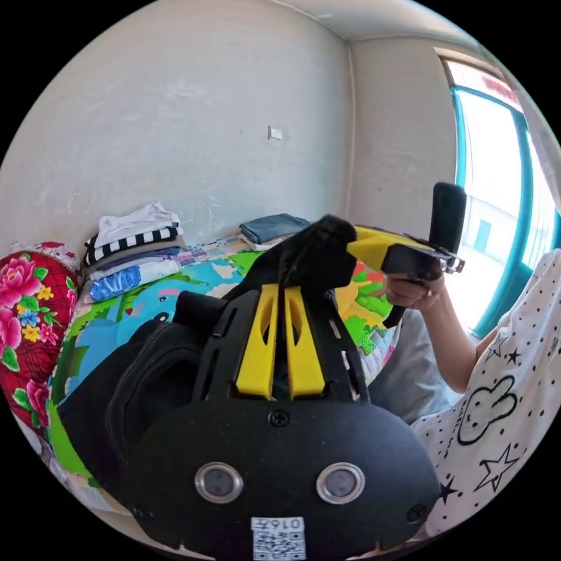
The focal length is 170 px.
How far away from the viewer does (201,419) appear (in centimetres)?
4.3

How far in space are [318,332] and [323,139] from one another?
1968 millimetres

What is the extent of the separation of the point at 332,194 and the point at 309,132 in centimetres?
74.4

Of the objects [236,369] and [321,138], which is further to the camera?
[321,138]

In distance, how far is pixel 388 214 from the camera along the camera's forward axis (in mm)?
1670

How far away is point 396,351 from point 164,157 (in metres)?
1.459

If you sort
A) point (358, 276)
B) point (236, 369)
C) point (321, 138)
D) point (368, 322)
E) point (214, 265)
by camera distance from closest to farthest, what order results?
point (236, 369), point (368, 322), point (358, 276), point (214, 265), point (321, 138)

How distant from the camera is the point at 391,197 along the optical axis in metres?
1.575

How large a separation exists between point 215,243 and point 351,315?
3.245 feet

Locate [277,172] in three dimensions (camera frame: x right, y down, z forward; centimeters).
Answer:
(-2.7, -87.4, 124.4)

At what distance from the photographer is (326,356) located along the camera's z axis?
7.1 centimetres

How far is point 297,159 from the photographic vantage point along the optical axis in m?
1.297

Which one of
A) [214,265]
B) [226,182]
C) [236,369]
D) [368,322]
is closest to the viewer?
[236,369]

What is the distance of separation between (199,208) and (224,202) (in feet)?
0.607

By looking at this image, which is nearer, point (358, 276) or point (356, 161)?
point (358, 276)

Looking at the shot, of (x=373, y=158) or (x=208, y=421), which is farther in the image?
(x=373, y=158)

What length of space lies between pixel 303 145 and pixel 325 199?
0.637m

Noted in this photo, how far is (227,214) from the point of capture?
1.147 meters

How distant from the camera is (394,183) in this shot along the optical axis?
147.3cm

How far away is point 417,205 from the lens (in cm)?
137.0

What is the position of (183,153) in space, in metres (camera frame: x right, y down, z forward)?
(-0.594, -0.768, 0.776)

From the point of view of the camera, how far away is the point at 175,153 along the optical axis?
74.7 centimetres

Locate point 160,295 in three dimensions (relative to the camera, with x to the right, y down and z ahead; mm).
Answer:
(-459, 56, 562)
